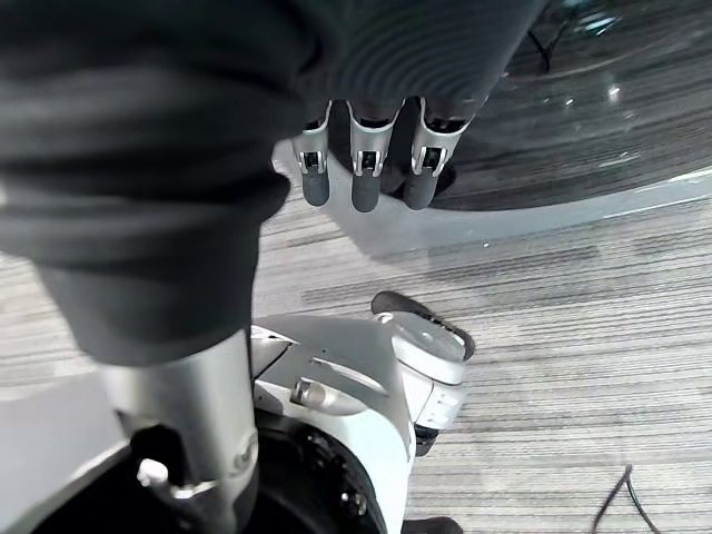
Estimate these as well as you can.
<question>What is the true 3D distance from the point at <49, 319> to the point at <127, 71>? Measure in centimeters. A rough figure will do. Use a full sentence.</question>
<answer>The point at <127, 71> lies at a distance from the point at <49, 319> of about 112 cm.</answer>
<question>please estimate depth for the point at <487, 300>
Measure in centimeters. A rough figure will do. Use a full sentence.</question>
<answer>Seen from the camera, the point at <487, 300> lies at a depth of 57 cm.</answer>
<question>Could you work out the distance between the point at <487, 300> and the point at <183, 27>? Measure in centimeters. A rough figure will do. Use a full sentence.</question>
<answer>Taking depth into account, the point at <487, 300> and the point at <183, 27> are 59 cm apart.</answer>
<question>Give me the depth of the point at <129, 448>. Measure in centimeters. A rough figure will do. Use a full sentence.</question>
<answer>The camera sees the point at <129, 448> at a depth of 6 cm.</answer>
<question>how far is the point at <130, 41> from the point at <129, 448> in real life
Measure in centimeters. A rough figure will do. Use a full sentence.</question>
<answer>The distance separating the point at <129, 448> and the point at <130, 41> is roughly 6 cm.</answer>
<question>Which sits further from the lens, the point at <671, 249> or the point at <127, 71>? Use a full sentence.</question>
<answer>Comparing how far the point at <127, 71> and the point at <671, 249> are from the camera, the farther is the point at <671, 249>.</answer>
